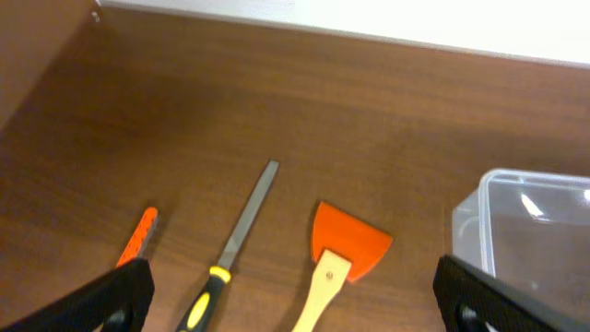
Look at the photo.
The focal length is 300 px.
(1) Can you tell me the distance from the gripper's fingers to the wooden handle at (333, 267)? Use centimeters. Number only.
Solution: 26.6
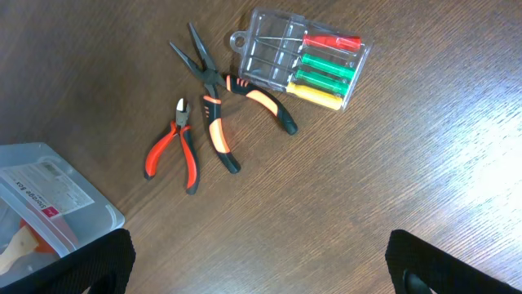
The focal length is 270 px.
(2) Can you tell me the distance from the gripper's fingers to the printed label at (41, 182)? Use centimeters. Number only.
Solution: 32.8
